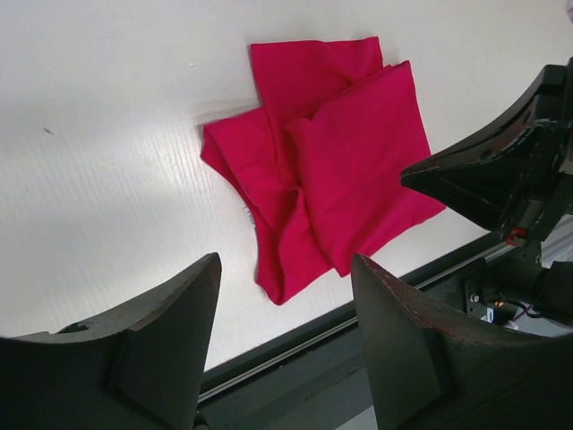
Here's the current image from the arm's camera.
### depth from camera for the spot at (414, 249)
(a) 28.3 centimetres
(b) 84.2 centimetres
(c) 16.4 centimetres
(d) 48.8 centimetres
d

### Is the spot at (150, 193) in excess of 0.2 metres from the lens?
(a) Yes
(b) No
a

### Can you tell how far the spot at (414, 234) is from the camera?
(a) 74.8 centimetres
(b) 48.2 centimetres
b

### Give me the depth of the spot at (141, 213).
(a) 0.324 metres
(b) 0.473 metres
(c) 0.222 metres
a

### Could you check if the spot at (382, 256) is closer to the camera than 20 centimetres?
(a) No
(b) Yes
a

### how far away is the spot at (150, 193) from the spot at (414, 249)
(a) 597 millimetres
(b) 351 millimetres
b

